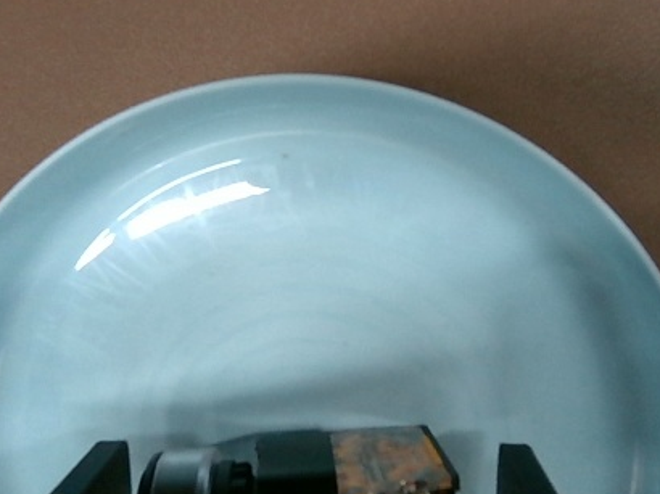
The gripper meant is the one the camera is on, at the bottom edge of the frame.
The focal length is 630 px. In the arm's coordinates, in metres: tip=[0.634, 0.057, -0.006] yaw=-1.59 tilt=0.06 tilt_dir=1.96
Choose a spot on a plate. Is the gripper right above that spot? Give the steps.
Plate: at (295, 250)
Where the gripper would land: (313, 477)
Gap right in the picture: about -0.001 m
Gap up in the picture: about 0.062 m
Picture right, in the arm's axes = (cos(yaw), sin(yaw)) = (cos(-1.59), sin(-1.59)) = (-0.019, -1.000)
Picture up, in the arm's axes = (-sin(yaw), cos(yaw)) = (1.000, -0.019)
Move = gap right * picture right + gap up * picture up = -0.001 * (-0.019, -1.000) + 0.062 * (1.000, -0.019) = (0.062, 0.000) m
Target = tip + move = (0.634, 0.057) + (0.062, 0.000) = (0.696, 0.057) m
Length of the move = sqrt(0.062^2 + 0.000^2) = 0.062 m
Lined up (within 0.02 m)? 0.062 >= 0.02, so no
